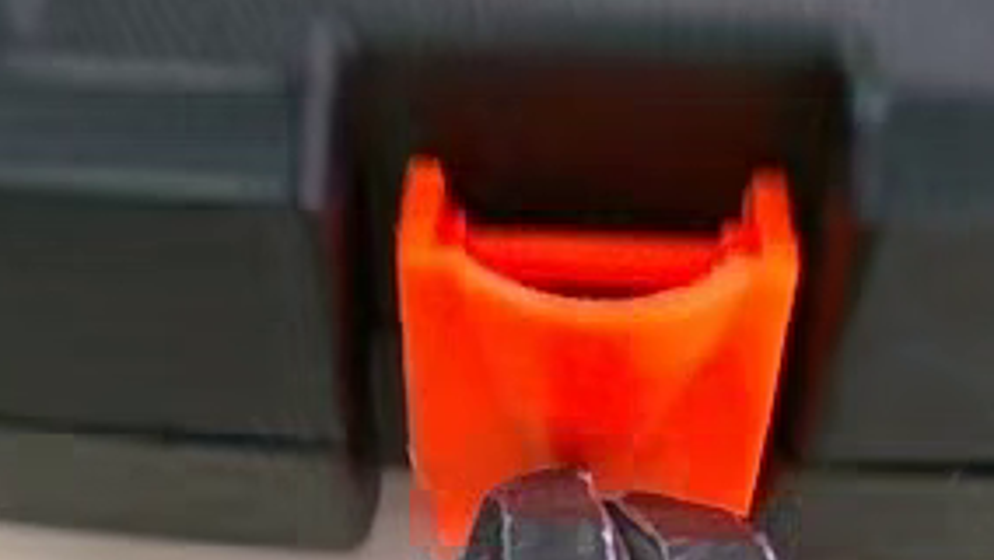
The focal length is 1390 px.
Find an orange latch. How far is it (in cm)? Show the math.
Pixel: (593, 351)
Edges: (400, 355), (785, 355)
Size in pixels = 785 - 400 = 385 px
Physical size ≈ 2.6 cm
Distance from the camera = focal length · physical size / size in pixels = 1390 · 2.6 / 385 = 9.4 cm
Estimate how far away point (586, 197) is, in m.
0.095
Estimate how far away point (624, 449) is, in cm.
9.7
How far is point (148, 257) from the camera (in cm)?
9.1
